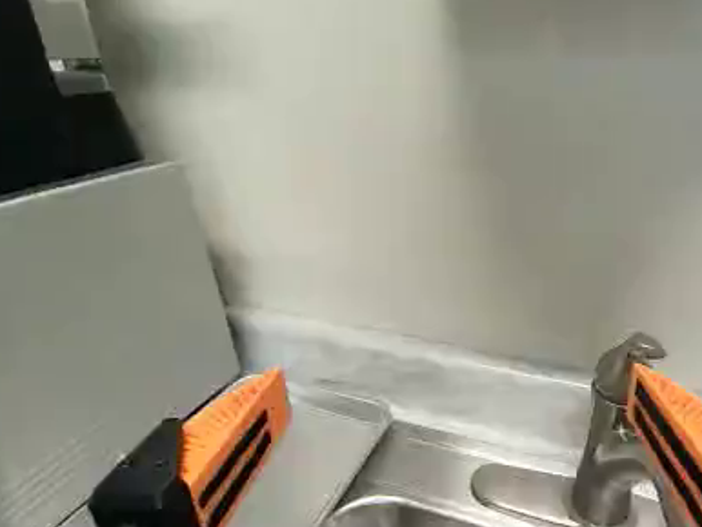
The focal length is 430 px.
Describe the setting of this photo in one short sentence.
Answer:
It is a sink area with a plain wall behind it.
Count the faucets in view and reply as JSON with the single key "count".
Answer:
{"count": 1}
Which is farther from the spot the photo was taken from, pixel [519, 142] or the spot at [282, 509]?
Answer:
the spot at [282, 509]
Figure out the depth difference between pixel [157, 149] and the closer pixel [699, 131]
Answer:
33.0 cm
What depth would a depth sensor at the camera report for pixel [193, 266]?
Answer:
56.5 cm
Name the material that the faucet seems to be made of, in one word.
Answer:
Metal
